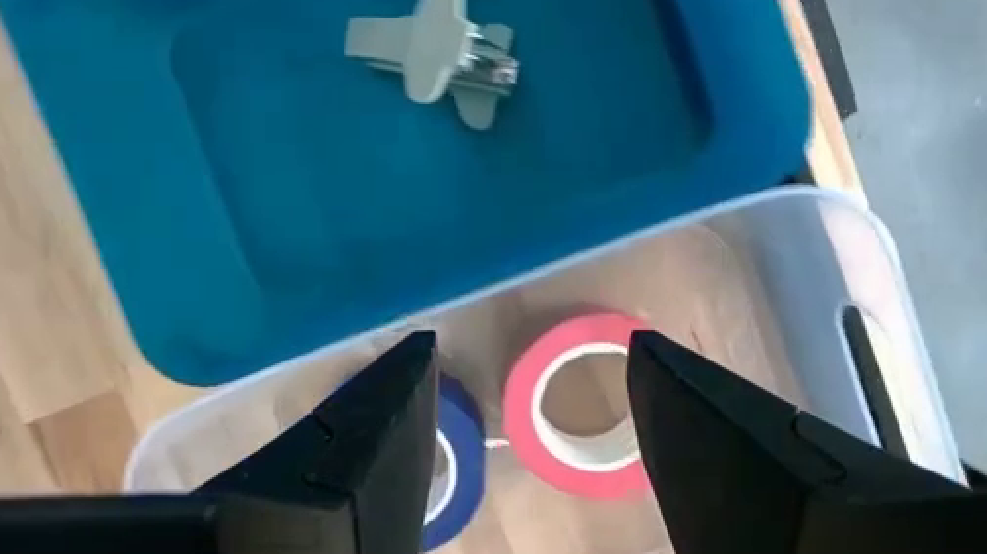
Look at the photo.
Prompt: Relative to my gripper, is the pink tape roll near (x=590, y=468) on the left or the right?
Response: right

Prompt: find the forward offset of the blue tape roll near (x=455, y=499) from the fingertips along the gripper's axis
Give it in cm.
Response: 6.8

Prompt: Tell me how to nudge the arm so it's aiming right at the blue tape roll near (x=455, y=499). Give it in cm. Use signs: + is right and up.
Response: -2.0, -9.5

Prompt: How far above or below the gripper's pointing line does the pink tape roll near (x=590, y=468) sit in the in-hand camera, in cm? Positive means up.
Response: -8.9

